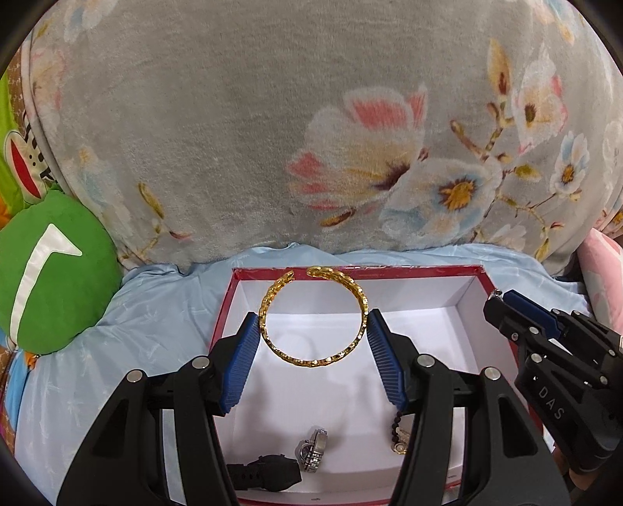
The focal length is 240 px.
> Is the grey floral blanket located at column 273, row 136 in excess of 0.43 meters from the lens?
No
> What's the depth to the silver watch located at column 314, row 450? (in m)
That's 0.181 meters.
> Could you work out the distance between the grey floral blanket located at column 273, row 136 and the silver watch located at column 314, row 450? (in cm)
Looks like 34.5 centimeters.
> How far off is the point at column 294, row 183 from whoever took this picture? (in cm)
Roughly 30.6 centimeters from the viewpoint.
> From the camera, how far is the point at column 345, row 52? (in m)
It's about 0.178 meters away.
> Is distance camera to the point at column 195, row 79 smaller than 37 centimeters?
Yes
